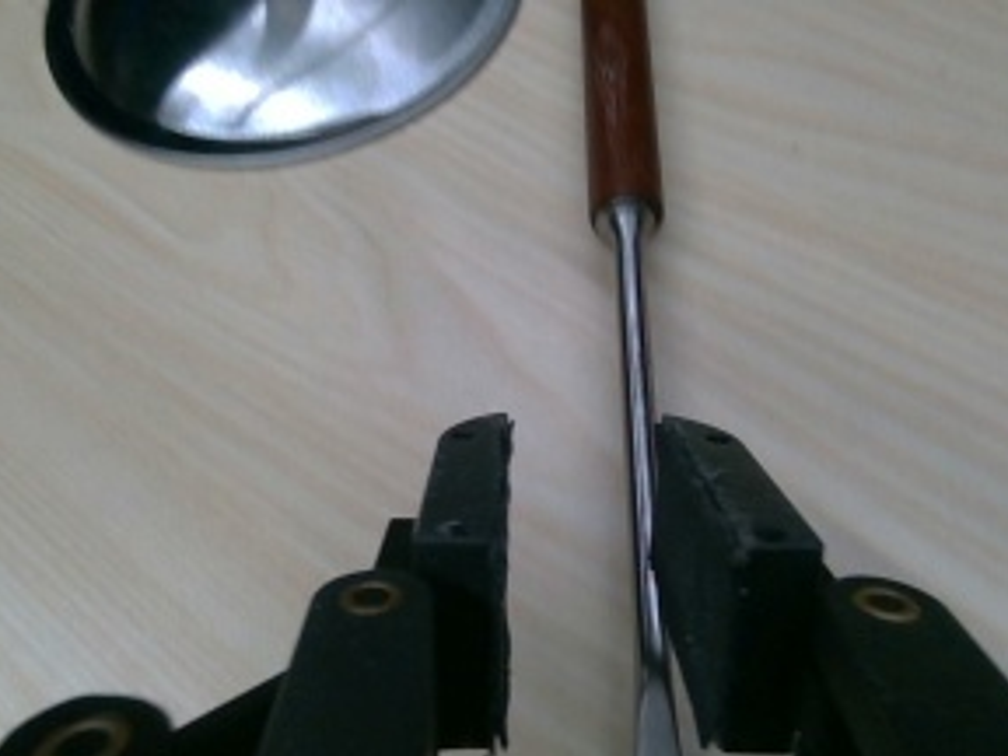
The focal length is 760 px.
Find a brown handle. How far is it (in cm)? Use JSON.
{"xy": [617, 54], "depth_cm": 19.4}
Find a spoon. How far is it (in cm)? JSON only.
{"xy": [253, 78], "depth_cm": 21.5}
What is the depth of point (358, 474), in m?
0.17
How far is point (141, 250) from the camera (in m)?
0.20
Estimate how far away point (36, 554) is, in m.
0.17
